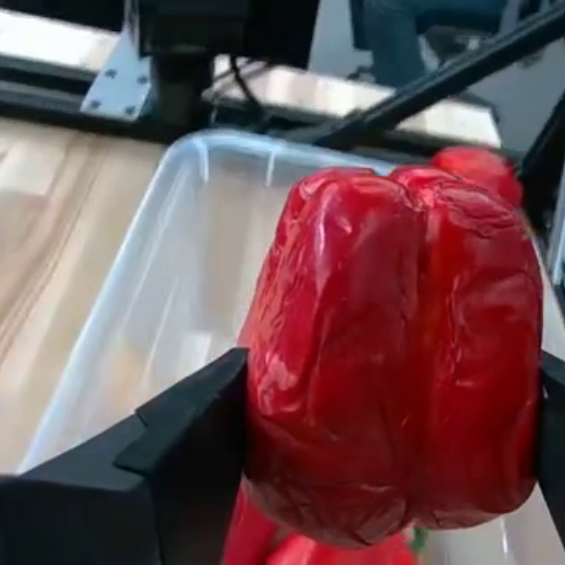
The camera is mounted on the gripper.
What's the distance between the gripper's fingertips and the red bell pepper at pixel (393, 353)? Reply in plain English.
The red bell pepper at pixel (393, 353) sits 22 millimeters from the gripper's fingertips.
